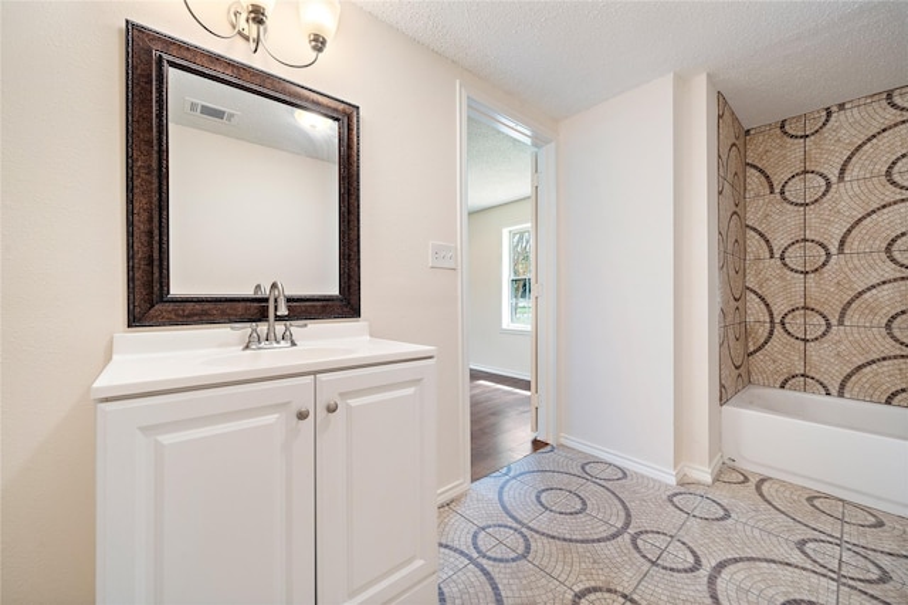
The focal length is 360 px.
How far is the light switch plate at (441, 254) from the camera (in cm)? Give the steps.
Endpoints: (429, 255), (456, 255)
Real size: about 13.7 cm
Apparent size = 456 - 429 = 27 px
Depth = focal length * real size / apparent size = 360 * 13.7 / 27 = 182.7 cm
